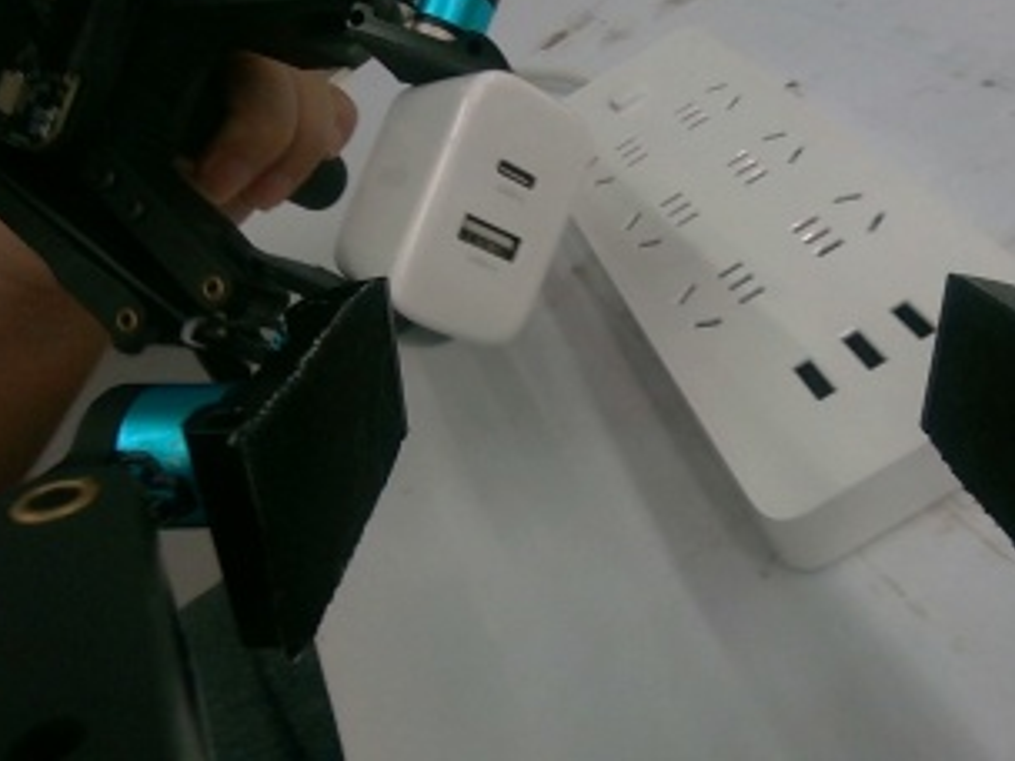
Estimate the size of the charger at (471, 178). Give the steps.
Physical size ≈ 5.0 cm
Endpoints: (413, 323), (513, 75)
Size in pixels = √((513 − 413)² + (323 − 75)²) = 267 px
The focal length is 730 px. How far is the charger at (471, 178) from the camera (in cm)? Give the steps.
Depth = focal length × physical size / size in pixels = 730 × 5.0 / 267 = 13.7 cm
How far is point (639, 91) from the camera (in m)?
0.285
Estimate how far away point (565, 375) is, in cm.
25.0
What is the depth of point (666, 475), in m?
0.211
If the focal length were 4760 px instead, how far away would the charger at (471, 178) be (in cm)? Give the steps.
Depth = focal length × physical size / size in pixels = 4760 × 5.0 / 267 = 89.1 cm
